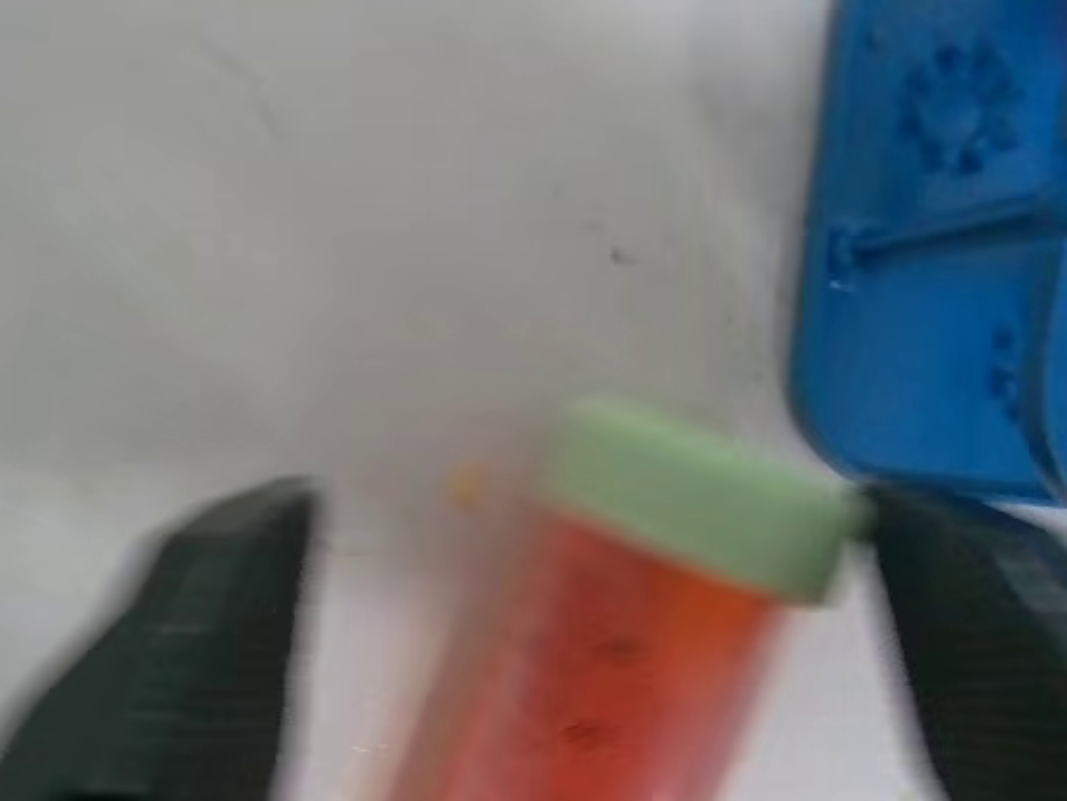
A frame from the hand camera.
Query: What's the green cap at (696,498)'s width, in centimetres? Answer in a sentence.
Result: The real width of the green cap at (696,498) is roughly 1.5 centimetres.
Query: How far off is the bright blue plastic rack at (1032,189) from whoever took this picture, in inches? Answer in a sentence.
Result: In this image, the depth of the bright blue plastic rack at (1032,189) is roughly 3.5 inches.
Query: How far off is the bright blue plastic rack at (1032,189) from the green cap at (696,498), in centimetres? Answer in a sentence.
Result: Between the green cap at (696,498) and the bright blue plastic rack at (1032,189), the distance is 4.5 centimetres.
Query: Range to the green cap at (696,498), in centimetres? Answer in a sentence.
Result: The estimated depth of the green cap at (696,498) from the camera is 10.1 centimetres.
